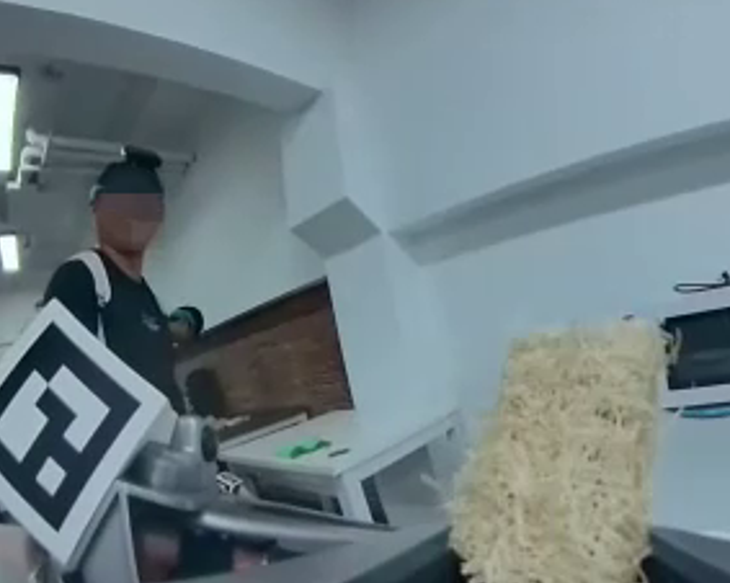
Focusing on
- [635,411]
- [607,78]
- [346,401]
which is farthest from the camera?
[346,401]

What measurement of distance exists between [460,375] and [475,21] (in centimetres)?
144.6

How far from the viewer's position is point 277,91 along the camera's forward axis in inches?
68.66

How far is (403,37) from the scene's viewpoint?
164.6 cm

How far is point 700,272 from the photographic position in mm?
891

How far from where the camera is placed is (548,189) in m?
1.298

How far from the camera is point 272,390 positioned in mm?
2781

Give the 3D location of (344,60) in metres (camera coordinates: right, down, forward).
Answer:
(-0.163, -1.102, 1.870)

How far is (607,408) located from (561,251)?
4.409 ft

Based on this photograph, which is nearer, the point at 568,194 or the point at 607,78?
the point at 607,78

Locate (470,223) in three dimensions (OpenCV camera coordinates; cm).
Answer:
(41.1, -28.4, 155.2)

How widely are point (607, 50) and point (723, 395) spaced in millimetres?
1136

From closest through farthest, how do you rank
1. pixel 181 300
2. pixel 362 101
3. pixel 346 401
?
pixel 362 101 < pixel 346 401 < pixel 181 300

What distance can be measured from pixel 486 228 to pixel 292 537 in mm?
1487

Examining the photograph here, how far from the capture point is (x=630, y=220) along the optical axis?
107.1cm

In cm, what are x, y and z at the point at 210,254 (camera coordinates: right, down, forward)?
(-116.1, -28.2, 312.3)

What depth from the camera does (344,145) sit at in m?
1.661

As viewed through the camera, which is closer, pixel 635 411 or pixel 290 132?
pixel 635 411

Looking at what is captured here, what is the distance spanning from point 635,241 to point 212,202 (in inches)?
114.34

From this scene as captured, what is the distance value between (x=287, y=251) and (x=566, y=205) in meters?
1.569

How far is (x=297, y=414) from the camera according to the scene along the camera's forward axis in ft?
8.419

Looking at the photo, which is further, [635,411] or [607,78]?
[607,78]

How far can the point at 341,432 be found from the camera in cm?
138.6
